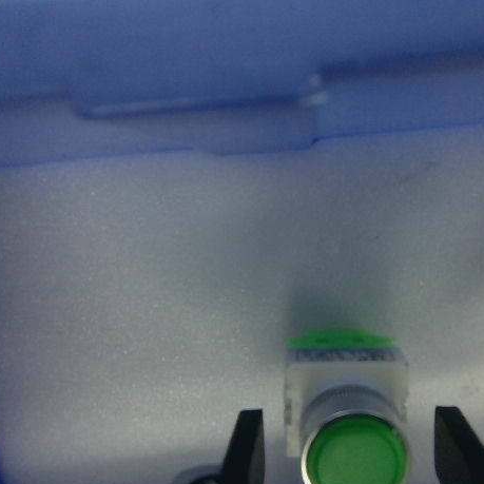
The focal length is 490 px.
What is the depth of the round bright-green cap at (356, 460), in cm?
14.6
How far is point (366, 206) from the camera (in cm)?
19.5
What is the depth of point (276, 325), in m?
0.20
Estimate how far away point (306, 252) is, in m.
0.20
